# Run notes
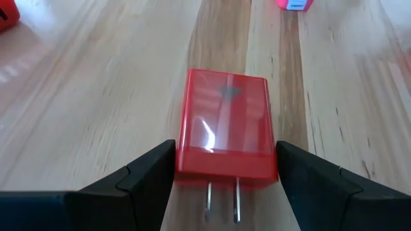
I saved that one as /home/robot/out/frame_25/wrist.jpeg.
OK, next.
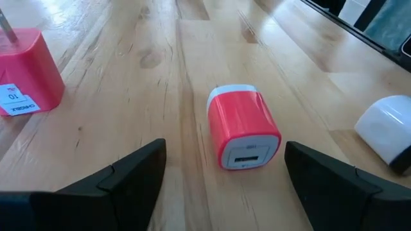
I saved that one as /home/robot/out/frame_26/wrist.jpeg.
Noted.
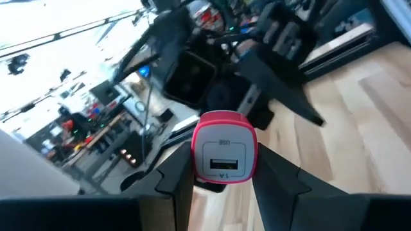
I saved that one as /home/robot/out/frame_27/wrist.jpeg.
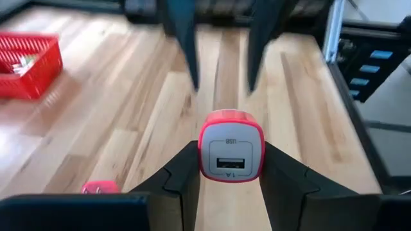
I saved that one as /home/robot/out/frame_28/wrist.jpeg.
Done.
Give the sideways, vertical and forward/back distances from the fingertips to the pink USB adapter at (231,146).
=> right: 0.001 metres, up: 0.012 metres, back: 0.016 metres
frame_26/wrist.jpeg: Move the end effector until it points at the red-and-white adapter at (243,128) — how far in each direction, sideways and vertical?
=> right: 0.005 metres, up: 0.022 metres
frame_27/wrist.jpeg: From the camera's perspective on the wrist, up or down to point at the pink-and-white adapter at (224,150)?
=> up
